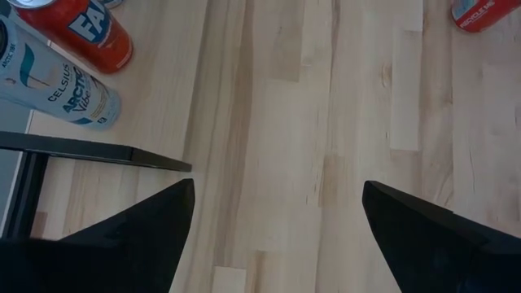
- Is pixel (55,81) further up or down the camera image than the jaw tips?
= up
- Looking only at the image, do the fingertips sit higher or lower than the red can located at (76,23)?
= lower
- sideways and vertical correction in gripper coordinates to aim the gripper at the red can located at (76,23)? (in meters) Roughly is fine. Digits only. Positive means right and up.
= (-0.19, 0.08)
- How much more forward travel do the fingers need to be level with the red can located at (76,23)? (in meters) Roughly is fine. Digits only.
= 0.18
